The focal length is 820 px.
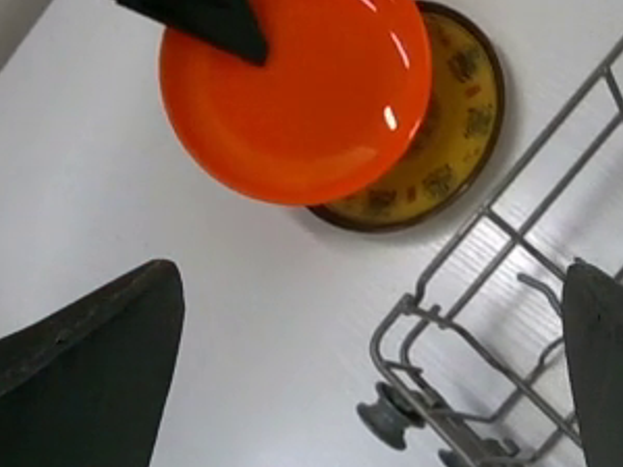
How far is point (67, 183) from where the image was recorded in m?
0.633

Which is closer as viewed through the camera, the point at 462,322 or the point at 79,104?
the point at 462,322

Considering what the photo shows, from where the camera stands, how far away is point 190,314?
1.797 ft

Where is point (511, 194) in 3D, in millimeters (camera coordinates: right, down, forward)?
(114, -22, 454)

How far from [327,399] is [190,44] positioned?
0.216 m

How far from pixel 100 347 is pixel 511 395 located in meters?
0.346

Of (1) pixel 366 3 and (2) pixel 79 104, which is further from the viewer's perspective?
(2) pixel 79 104

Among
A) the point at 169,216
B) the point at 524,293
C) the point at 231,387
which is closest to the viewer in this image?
the point at 524,293

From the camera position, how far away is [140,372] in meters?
0.133

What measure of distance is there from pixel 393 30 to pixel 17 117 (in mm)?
363

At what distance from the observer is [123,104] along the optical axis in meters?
0.623

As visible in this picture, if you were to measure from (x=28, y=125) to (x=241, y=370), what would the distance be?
0.292 metres

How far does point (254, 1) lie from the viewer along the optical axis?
0.451m

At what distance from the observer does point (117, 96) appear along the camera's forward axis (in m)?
0.629

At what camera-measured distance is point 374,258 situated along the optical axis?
48.9cm

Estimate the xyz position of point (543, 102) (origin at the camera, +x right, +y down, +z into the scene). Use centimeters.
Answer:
(13.4, -7.6, 45.7)

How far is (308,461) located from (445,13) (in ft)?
0.920

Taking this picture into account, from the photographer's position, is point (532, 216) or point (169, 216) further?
point (169, 216)

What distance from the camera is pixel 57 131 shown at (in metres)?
0.652

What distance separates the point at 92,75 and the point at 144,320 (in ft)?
1.808

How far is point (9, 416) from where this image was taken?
92 millimetres

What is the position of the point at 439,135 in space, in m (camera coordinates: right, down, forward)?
(0.077, -0.059, 0.482)

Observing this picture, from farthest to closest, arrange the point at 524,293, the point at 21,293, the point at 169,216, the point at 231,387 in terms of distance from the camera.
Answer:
1. the point at 21,293
2. the point at 169,216
3. the point at 231,387
4. the point at 524,293
